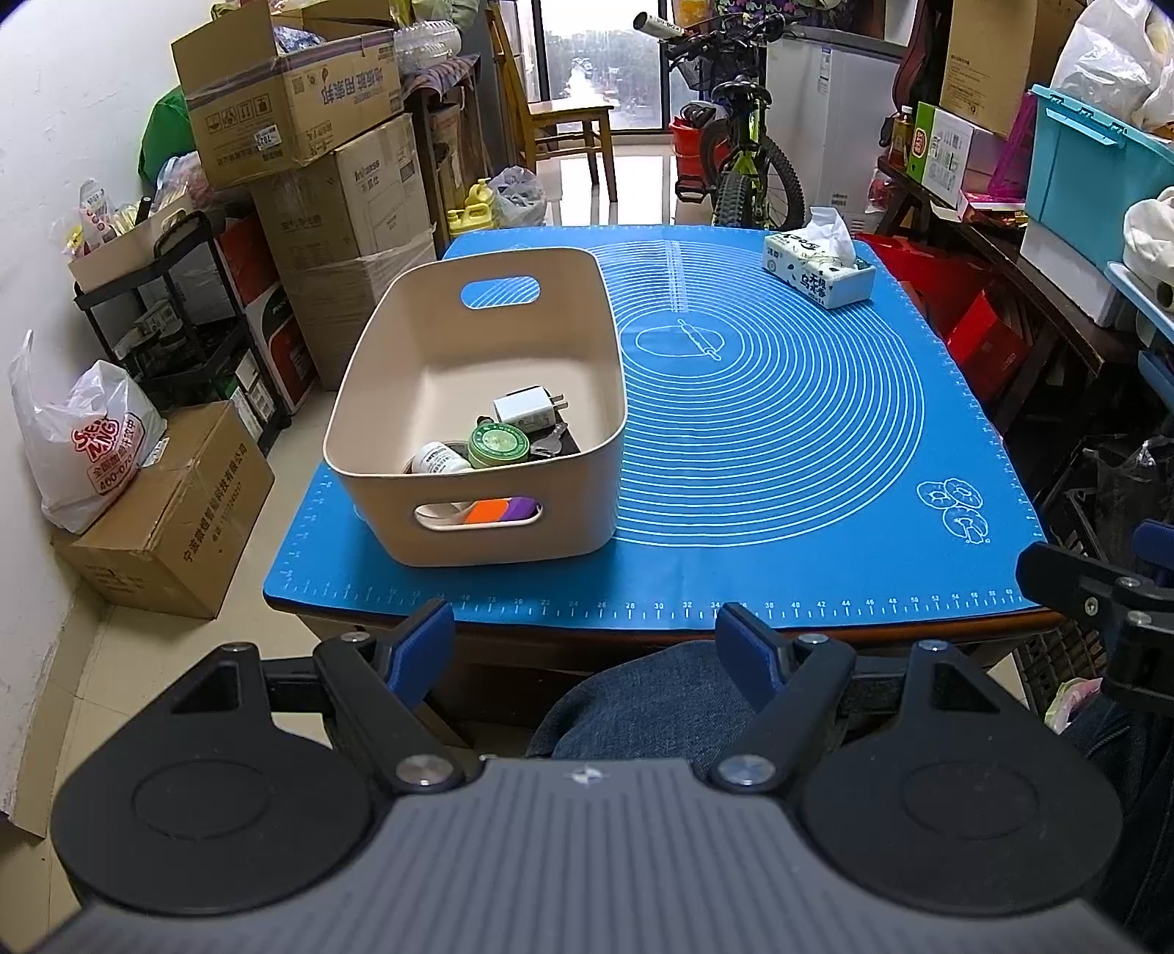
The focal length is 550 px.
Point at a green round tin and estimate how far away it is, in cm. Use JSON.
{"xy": [500, 446], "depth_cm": 43.2}
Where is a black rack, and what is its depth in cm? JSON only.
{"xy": [169, 323], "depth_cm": 93.4}
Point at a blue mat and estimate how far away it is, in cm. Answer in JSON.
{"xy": [771, 441], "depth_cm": 47.8}
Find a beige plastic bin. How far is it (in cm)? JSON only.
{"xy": [412, 382], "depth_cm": 52.5}
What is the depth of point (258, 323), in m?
1.090
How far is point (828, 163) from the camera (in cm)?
137.3
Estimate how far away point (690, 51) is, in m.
1.114
